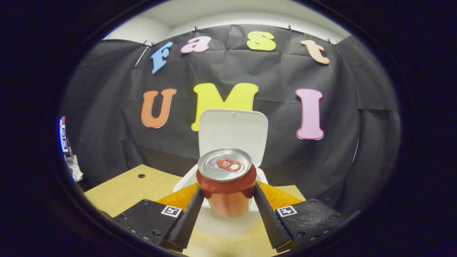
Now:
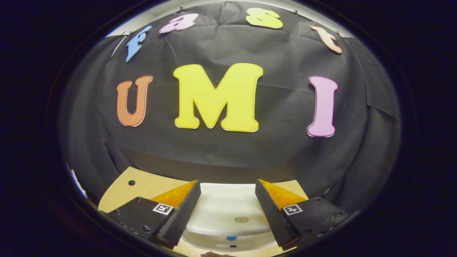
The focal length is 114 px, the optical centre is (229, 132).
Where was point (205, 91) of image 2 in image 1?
[216, 103]
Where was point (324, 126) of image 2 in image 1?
[312, 130]
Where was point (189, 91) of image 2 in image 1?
[204, 104]
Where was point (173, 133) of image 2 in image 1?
[188, 135]
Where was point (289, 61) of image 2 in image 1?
[280, 79]
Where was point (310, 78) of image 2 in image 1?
[297, 91]
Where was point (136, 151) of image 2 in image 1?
[152, 149]
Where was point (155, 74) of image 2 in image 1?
[179, 88]
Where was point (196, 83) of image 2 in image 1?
[210, 98]
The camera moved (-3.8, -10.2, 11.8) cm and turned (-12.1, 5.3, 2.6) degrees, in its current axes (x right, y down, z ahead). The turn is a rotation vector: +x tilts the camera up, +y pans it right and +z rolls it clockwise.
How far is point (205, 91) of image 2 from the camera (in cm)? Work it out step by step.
In image 1: (216, 103)
Lens distortion: too large to triangulate
Estimated depth ≈ 39.1 cm
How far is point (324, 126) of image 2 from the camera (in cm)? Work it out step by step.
In image 1: (312, 130)
Lens distortion: too large to triangulate
Estimated depth ≈ 36.3 cm
